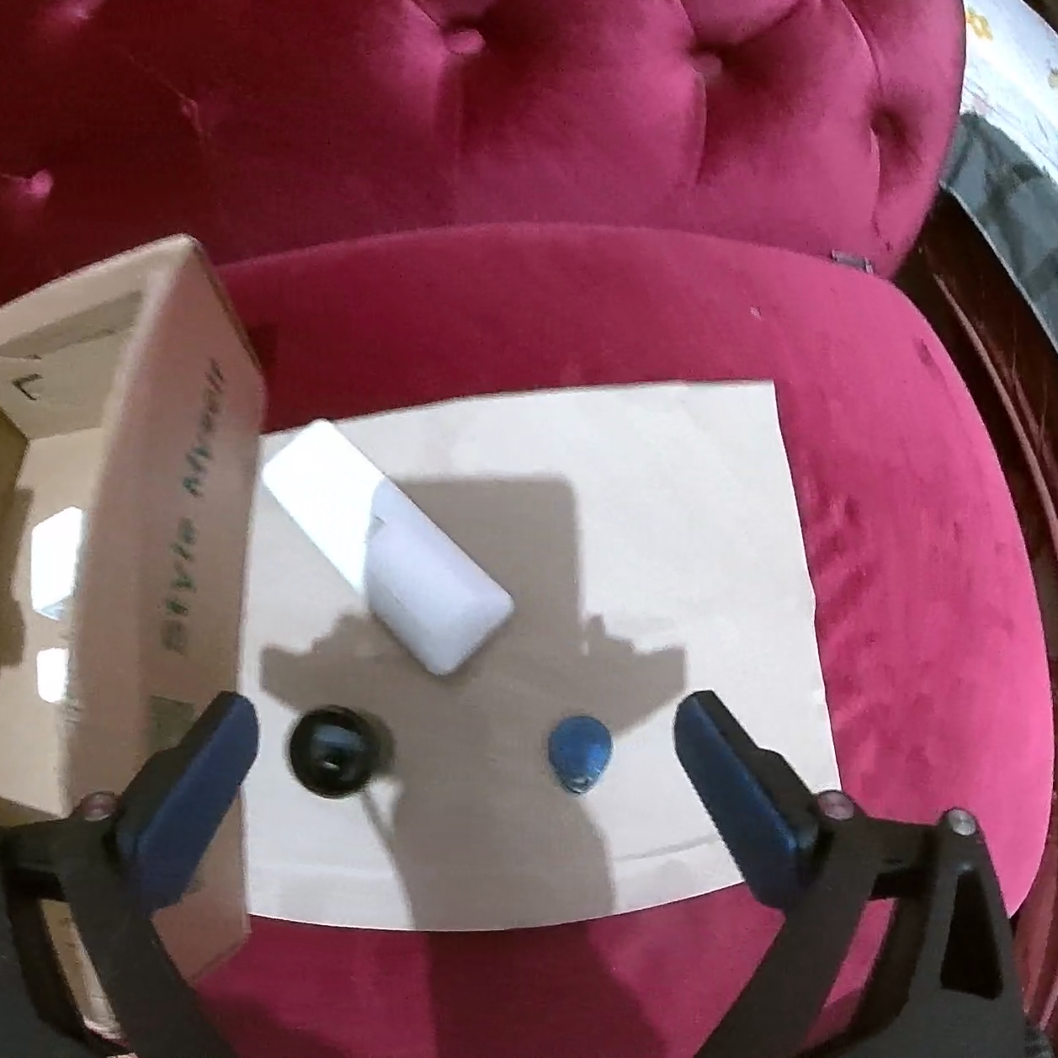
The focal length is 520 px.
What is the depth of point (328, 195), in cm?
31.0
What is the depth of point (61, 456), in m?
0.27
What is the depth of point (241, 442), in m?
0.23
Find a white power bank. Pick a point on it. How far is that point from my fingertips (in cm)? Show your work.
Where the fingertips would meet: pixel (476, 689), depth ~ 12.9 cm
White power bank: pixel (425, 588), depth ~ 21.5 cm
Forward = object depth - fingertip depth = 21.5 - 12.9 = 8.6 cm
Right of the fingertips ~ -2.0 cm
Down from the fingertips ~ -1.9 cm
Distance = sqrt(forward**2 + right**2 + down**2) = sqrt(8.6**2 + (-2.0)**2 + (-1.9)**2) = 9.0 cm
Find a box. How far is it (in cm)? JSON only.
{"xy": [98, 413], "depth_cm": 26.3}
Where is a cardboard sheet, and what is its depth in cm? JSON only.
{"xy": [635, 520], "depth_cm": 23.7}
